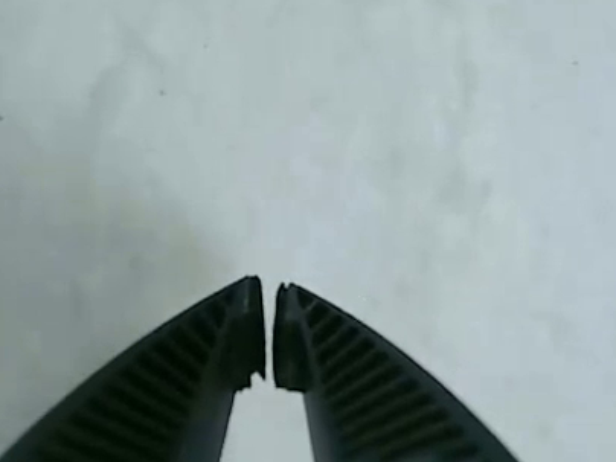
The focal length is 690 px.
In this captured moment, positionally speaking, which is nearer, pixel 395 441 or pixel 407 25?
pixel 395 441

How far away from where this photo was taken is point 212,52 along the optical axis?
0.14m

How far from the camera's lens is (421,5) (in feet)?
0.50

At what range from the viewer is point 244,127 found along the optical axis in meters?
0.14

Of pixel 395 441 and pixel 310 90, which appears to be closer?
pixel 395 441

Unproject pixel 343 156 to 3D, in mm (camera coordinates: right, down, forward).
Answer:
(8, -16, 149)

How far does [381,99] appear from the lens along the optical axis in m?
0.15

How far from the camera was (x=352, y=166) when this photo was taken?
14.9 centimetres

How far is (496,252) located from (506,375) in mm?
28

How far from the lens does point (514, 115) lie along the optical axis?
15.5 cm

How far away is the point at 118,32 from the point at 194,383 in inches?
3.03

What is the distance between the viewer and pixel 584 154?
15.9 cm

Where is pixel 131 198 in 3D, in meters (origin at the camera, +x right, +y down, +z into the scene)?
(-0.036, -0.007, 0.141)

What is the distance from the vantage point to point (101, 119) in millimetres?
140

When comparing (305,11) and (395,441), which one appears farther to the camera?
(305,11)

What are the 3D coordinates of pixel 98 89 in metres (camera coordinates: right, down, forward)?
(-0.043, -0.029, 0.140)

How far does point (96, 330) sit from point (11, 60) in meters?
0.06

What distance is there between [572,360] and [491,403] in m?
0.02

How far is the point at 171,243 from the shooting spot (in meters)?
0.14

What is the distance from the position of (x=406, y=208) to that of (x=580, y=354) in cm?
5.3

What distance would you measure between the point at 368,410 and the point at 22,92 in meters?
0.09
